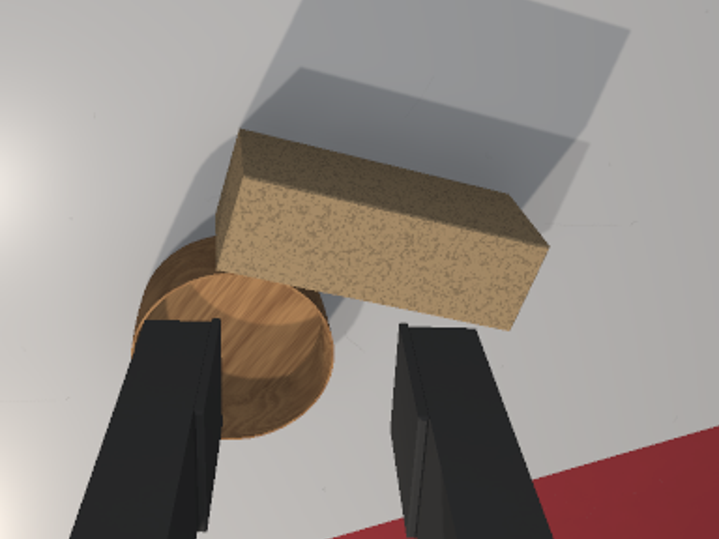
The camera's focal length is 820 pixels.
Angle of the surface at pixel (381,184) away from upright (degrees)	0°
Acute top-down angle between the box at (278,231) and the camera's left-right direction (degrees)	19°
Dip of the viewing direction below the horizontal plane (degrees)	59°
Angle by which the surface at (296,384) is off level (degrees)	87°
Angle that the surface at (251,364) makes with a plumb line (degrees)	90°
